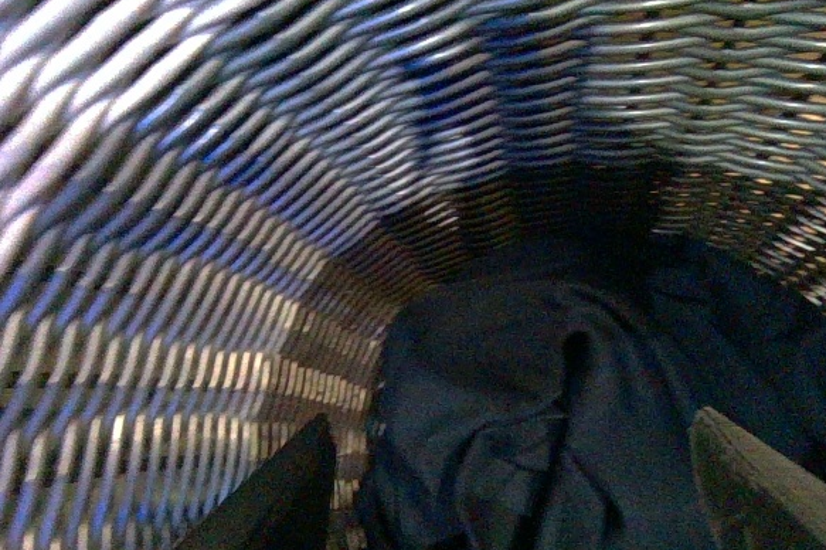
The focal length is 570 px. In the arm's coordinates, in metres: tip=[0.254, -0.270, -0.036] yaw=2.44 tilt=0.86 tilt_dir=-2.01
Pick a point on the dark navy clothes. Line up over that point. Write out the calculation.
Dark navy clothes: at (595, 434)
Where the gripper would land: (571, 451)
Gap right in the picture ≈ 0.011 m
Gap up in the picture ≈ 0.008 m
Picture right, in the arm's axes = (cos(yaw), sin(yaw)) = (cos(2.44), sin(2.44)) = (-0.764, 0.645)
Picture up, in the arm's axes = (-sin(yaw), cos(yaw)) = (-0.645, -0.764)
Move = gap right * picture right + gap up * picture up = 0.011 * (-0.764, 0.645) + 0.008 * (-0.645, -0.764) = (-0.014, 0.001) m
New position = tip + move = (0.254, -0.270) + (-0.014, 0.001) = (0.240, -0.269) m
Length of the move = sqrt((-0.014)^2 + 0.001^2) = 0.014 m
Lined up before moving (within 0.02 m)? 0.014 < 0.02, so yes
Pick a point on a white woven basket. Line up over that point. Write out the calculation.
White woven basket: at (214, 234)
Where the gripper would land: (571, 451)
Gap right in the picture ≈ -0.114 m
Gap up in the picture ≈ 0.071 m
Picture right, in the arm's axes = (cos(yaw), sin(yaw)) = (cos(2.44), sin(2.44)) = (-0.764, 0.645)
Picture up, in the arm's axes = (-sin(yaw), cos(yaw)) = (-0.645, -0.764)
Move = gap right * picture right + gap up * picture up = -0.114 * (-0.764, 0.645) + 0.071 * (-0.645, -0.764) = (0.041, -0.128) m
New position = tip + move = (0.254, -0.270) + (0.041, -0.128) = (0.295, -0.398) m
Length of the move = sqrt(0.041^2 + (-0.128)^2) = 0.134 m
Lined up before moving (within 0.02 m)? 0.134 >= 0.02, so no
